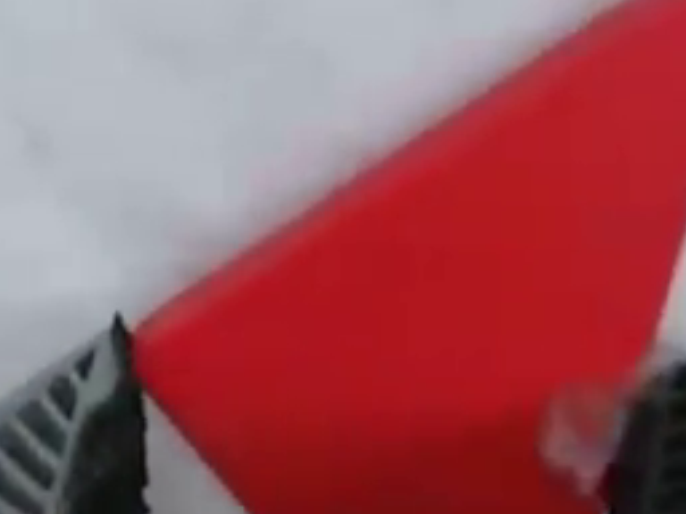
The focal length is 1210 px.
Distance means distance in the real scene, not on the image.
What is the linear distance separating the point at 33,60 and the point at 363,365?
0.043m

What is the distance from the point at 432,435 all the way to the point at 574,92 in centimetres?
3.6

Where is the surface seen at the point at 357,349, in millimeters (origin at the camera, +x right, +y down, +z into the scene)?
(1, 9, 118)

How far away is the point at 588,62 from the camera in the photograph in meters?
0.109

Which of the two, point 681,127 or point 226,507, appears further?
point 226,507

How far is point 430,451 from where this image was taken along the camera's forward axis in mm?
123

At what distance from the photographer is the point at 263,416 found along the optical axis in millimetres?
121

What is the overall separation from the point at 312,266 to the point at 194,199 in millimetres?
14

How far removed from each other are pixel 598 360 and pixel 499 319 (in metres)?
0.011

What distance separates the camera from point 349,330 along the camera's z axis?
0.117 meters

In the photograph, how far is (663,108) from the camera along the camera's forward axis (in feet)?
0.363

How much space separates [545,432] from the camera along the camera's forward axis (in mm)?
122

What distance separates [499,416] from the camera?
0.121 meters

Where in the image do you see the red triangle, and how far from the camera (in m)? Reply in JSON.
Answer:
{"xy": [462, 352], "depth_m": 0.118}

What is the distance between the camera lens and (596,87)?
11.0 centimetres

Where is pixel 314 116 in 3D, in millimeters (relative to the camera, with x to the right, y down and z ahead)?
(-3, -13, 115)
